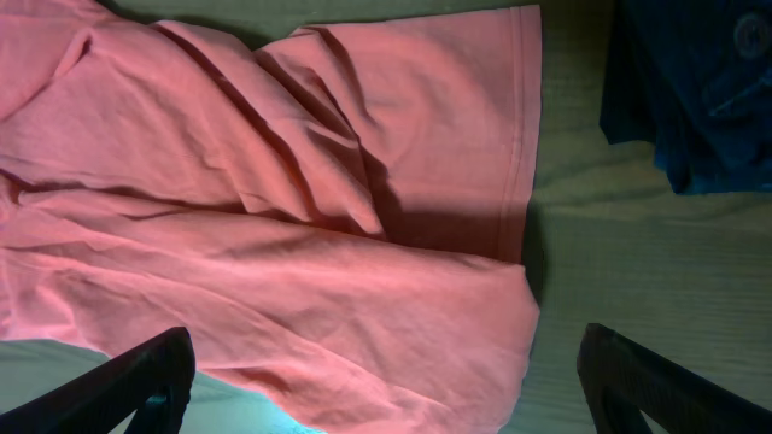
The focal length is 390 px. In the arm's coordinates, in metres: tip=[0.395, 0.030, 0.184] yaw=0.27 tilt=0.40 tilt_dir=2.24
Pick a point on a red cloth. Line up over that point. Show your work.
Red cloth: pixel (263, 198)
Going straight down, the gripper lands at: (423, 255)
Offset right in the picture ≈ -0.121 m
Offset up in the picture ≈ 0.035 m
Picture right, in the arm's axes = (cos(yaw), sin(yaw)) = (cos(0.27), sin(0.27)) = (0.964, 0.267)
Picture up, in the arm's axes = (-sin(yaw), cos(yaw)) = (-0.267, 0.964)
Move = offset right × picture right + offset up × picture up = -0.121 × (0.964, 0.267) + 0.035 × (-0.267, 0.964) = (-0.126, 0.001) m
Target = tip + move = (0.395, 0.030) + (-0.126, 0.001) = (0.269, 0.031) m
Distance to move = √((-0.126)² + 0.001²) = 0.126 m
Lined up to begin with (within 0.02 m)? 0.126 ≥ 0.02, so no
